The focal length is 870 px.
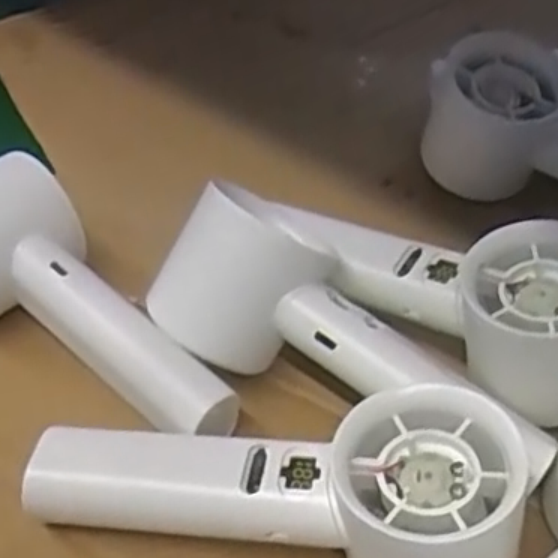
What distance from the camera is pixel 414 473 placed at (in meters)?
0.266

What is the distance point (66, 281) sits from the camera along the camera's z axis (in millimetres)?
334

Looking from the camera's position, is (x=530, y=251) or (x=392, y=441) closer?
(x=392, y=441)

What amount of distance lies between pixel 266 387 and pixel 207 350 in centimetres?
3.2

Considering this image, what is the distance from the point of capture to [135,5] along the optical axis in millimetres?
534

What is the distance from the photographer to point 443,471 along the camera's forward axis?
0.868ft

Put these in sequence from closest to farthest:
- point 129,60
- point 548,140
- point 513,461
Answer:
point 513,461 → point 548,140 → point 129,60

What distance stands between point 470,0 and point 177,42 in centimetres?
19.4

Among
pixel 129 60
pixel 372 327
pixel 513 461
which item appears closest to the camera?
pixel 513 461

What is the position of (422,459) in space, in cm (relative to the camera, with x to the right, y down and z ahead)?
(4.4, 5.6, 26.9)

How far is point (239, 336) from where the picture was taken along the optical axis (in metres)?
0.324

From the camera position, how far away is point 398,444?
0.271 meters

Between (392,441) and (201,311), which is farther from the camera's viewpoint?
(201,311)

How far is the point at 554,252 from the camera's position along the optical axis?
1.062 feet

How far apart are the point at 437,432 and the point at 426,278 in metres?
0.083

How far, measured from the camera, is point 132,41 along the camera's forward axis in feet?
1.702

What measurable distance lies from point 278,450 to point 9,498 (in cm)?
10.0

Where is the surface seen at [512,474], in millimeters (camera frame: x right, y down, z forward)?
(68, 57, 254)

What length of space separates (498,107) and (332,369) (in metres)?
0.147

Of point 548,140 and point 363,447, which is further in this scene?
point 548,140

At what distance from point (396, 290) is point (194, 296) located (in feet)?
0.257

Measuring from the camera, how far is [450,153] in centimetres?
39.6

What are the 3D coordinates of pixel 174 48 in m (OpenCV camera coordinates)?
(-0.063, -0.139, 0.523)
